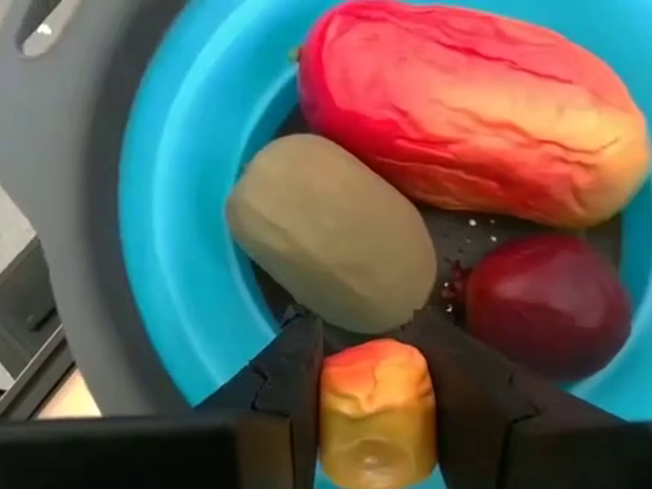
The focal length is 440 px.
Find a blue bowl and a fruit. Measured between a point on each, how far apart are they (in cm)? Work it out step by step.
Blue bowl: pixel (216, 99), depth ≈ 13.9 cm
Fruit: pixel (481, 110), depth ≈ 12.1 cm
Difference in the image plane ≈ 7.8 cm
Depth difference = 13.9 - 12.1 = 1.8 cm
Total distance = sqrt(difference in the image plane^2 + depth difference^2) = sqrt(7.8^2 + 1.8^2) = 8.0 cm
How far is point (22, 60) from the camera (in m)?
0.107
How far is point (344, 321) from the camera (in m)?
0.139
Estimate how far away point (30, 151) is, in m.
0.103
